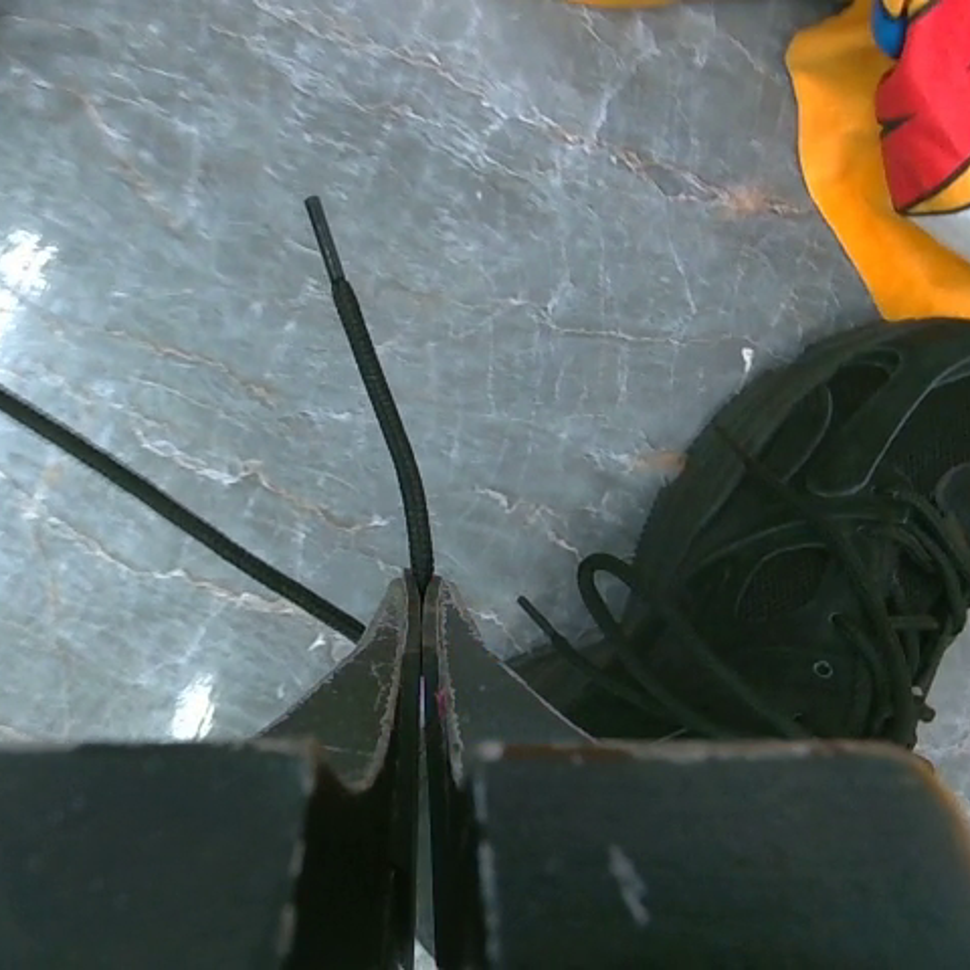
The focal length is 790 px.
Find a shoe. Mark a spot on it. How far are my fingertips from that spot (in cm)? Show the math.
Where the fingertips would meet: at (424, 597), depth ≈ 14.9 cm
Shoe: at (827, 534), depth ≈ 21.7 cm
Forward = object depth - fingertip depth = 21.7 - 14.9 = 6.8 cm
Right of the fingertips ≈ 11.0 cm
Down from the fingertips ≈ -0.8 cm
Straight-line distance = √(forward² + right² + down²) = √(6.8² + 11.0² + (-0.8)²) = 13.0 cm
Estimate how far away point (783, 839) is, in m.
0.03
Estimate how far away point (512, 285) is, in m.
0.28
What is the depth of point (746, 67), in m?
0.28
